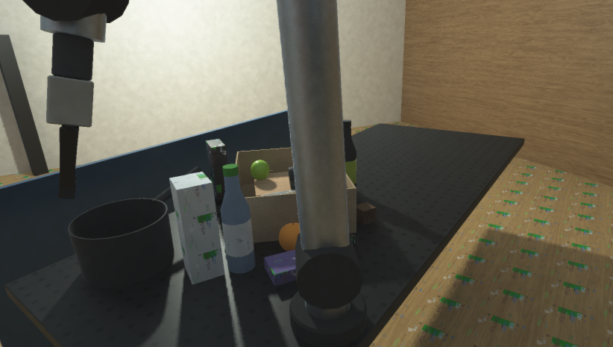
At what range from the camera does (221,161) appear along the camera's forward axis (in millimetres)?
1110

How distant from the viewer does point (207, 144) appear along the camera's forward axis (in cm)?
113.4

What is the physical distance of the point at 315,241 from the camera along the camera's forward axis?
1.873ft

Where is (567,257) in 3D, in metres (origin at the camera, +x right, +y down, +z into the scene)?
(1.273, 0.408, 1.868)

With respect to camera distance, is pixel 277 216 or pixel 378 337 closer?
pixel 277 216

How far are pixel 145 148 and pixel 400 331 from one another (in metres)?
1.15

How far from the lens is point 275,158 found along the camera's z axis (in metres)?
1.27

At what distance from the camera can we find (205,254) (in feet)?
2.53

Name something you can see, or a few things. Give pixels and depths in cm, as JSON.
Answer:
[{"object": "box", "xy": [281, 267], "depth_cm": 77.4}, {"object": "bottle", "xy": [236, 224], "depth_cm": 76.9}, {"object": "pot", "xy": [124, 250], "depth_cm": 75.8}]

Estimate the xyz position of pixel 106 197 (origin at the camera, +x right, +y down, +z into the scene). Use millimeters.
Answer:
(-644, 77, 1217)

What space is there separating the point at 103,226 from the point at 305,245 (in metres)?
0.58

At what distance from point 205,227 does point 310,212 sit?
0.952 feet

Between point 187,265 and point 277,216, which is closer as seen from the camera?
point 187,265

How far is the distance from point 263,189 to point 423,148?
80.3cm

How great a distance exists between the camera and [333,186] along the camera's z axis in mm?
542

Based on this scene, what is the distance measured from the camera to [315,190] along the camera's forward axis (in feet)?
1.77

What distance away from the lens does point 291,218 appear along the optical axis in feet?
3.01

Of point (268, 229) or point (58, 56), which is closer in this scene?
point (58, 56)
